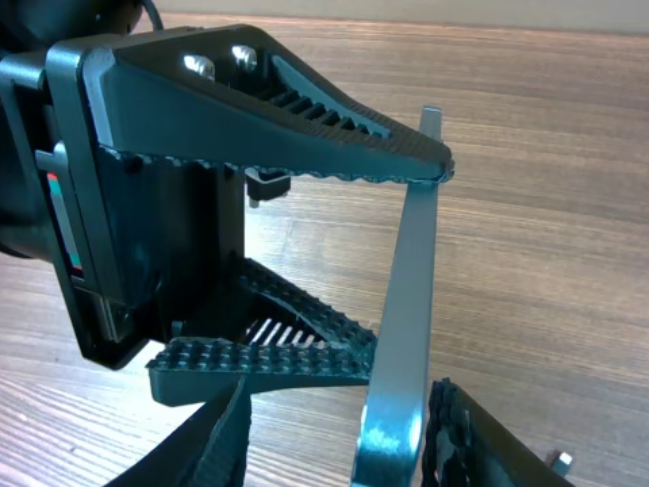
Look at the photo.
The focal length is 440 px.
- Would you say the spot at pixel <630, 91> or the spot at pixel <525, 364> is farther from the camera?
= spot at pixel <630, 91>
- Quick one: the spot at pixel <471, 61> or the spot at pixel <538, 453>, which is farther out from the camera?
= spot at pixel <471, 61>
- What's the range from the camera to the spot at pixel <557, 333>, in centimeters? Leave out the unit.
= 38.7
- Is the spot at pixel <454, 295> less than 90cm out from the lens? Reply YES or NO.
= YES
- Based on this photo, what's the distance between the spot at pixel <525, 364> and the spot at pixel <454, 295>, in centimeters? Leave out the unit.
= 8.6
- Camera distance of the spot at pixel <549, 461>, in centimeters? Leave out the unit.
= 35.3
